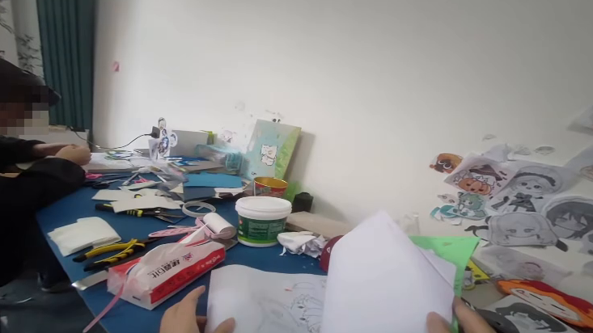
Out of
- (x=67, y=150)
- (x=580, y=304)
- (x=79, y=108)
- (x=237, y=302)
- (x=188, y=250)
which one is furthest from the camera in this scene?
(x=79, y=108)

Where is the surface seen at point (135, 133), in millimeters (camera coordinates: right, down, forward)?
(-984, -269, 1602)

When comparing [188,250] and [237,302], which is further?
[188,250]

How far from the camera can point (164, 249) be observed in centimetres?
39.2

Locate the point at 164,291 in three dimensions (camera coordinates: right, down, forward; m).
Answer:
(-0.193, 0.243, 0.369)

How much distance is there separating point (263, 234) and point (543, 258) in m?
0.627

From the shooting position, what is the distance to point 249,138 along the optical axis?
3.396 ft

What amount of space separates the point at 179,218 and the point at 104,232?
16.7cm

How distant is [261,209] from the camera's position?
568mm

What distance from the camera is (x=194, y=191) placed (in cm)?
79.0

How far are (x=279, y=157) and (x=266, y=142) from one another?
104 millimetres

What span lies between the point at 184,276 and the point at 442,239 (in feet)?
1.366

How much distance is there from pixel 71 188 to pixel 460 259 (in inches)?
35.85

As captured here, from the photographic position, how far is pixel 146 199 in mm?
712

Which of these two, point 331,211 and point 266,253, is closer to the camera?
point 266,253

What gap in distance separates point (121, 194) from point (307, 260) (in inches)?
22.51

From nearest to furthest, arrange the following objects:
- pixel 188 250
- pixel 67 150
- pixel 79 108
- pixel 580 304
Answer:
pixel 188 250 < pixel 580 304 < pixel 67 150 < pixel 79 108

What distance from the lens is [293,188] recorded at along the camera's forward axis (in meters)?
0.907

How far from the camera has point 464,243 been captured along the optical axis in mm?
364

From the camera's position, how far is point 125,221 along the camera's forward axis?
59.5 centimetres

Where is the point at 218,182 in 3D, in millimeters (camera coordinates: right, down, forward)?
(-261, 70, 869)

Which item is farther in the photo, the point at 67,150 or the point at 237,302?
the point at 67,150

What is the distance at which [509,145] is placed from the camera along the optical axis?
57.6 cm
